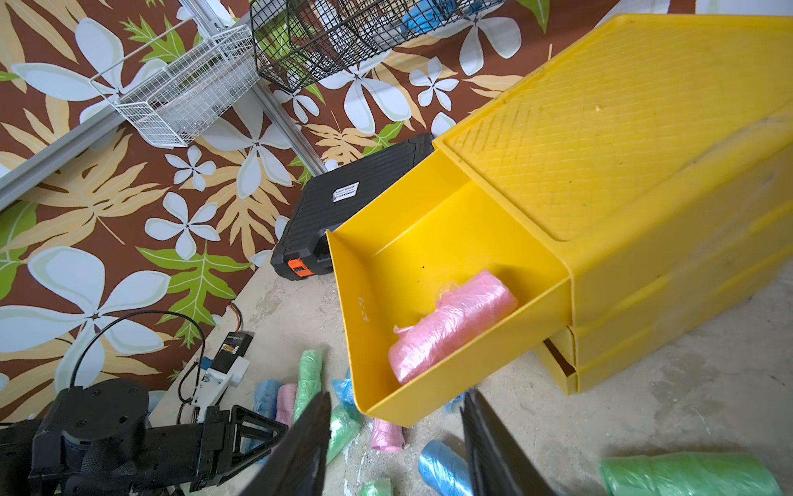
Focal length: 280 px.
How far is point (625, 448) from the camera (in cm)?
25.4
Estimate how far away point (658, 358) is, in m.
0.279
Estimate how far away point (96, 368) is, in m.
0.563
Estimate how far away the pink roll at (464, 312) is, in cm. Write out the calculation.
Real size: about 9.9 cm
Edges: (390, 362), (505, 285)
Size in pixels = sqrt((505 - 390)^2 + (362 - 285)^2) = 138 px
Distance from the camera = focal length * real size / size in pixels = 280 * 9.9 / 138 = 20.1 cm
